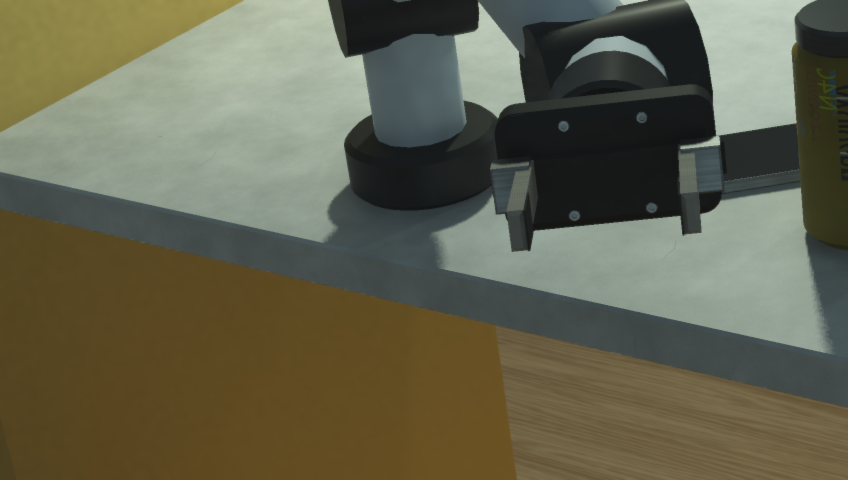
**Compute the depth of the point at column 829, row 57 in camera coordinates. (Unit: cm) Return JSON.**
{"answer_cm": 116}

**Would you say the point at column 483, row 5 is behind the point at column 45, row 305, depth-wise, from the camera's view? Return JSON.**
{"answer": false}

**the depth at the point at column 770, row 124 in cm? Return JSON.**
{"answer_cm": 137}

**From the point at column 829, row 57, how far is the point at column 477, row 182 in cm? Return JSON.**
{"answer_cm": 26}

